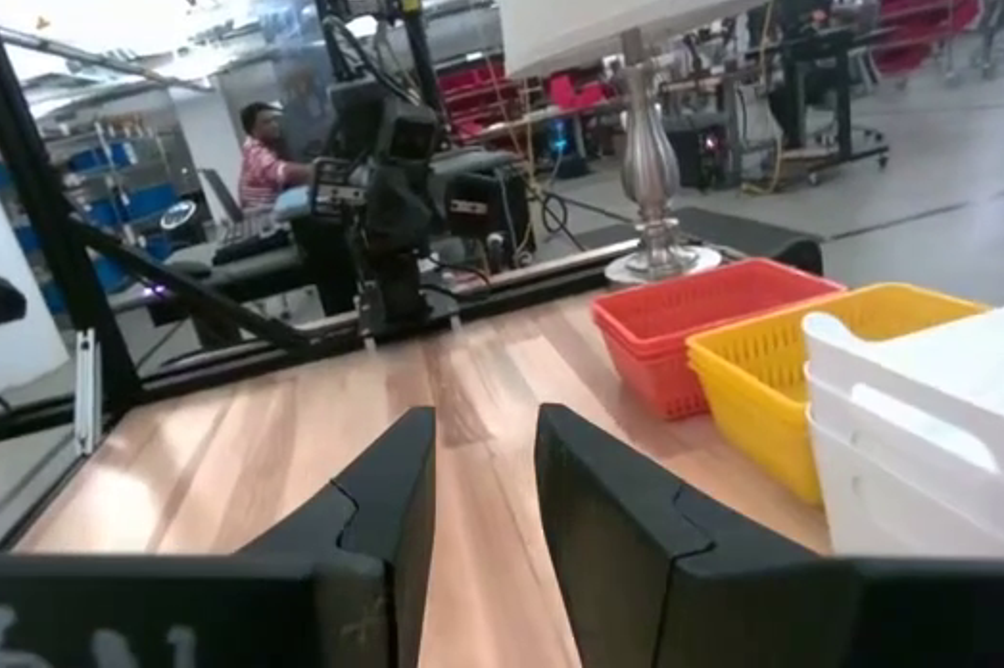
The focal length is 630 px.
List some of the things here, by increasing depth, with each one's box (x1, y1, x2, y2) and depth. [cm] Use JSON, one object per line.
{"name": "yellow plastic basket", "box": [687, 284, 987, 505], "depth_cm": 41.8}
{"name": "red plastic basket", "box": [591, 259, 843, 420], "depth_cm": 54.3}
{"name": "blue storage bin", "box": [92, 257, 127, 292], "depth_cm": 85.1}
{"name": "black desk", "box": [109, 244, 311, 347], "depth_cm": 125.0}
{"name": "blue storage bin", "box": [67, 142, 132, 173], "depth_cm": 385.7}
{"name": "black desk", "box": [743, 25, 889, 173], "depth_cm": 398.8}

